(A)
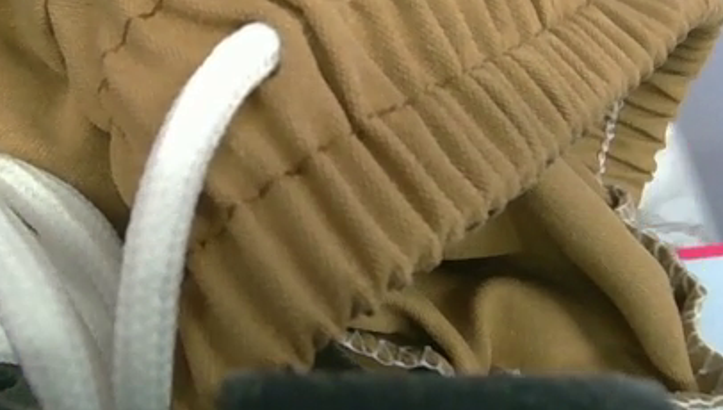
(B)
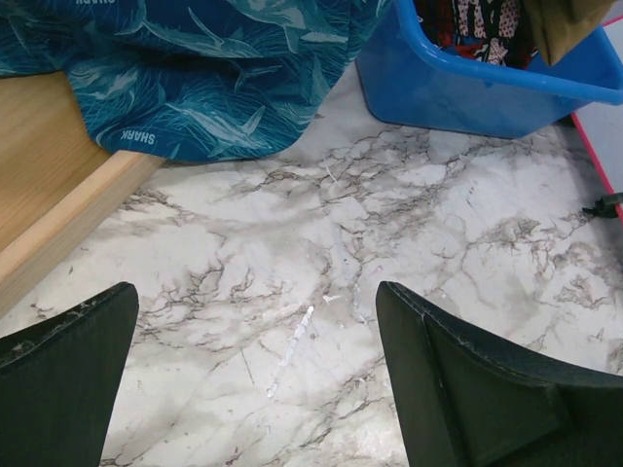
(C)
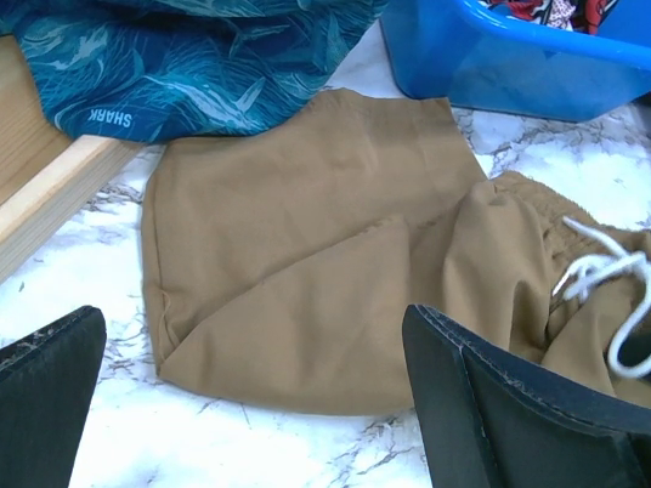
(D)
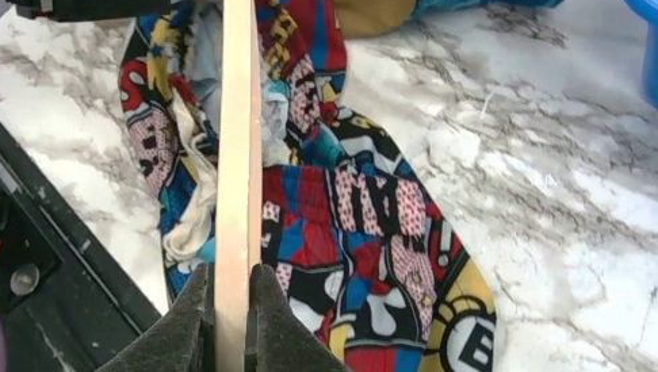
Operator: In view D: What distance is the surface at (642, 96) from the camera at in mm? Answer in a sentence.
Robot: The camera sees the surface at (642, 96) at a depth of 457mm.
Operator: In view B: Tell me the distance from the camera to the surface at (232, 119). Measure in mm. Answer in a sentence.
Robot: The surface at (232, 119) sits 370mm from the camera.
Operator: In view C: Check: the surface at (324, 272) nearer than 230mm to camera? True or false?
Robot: False.
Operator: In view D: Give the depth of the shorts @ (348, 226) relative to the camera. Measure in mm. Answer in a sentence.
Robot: The z-distance from the camera to the shorts @ (348, 226) is 418mm.
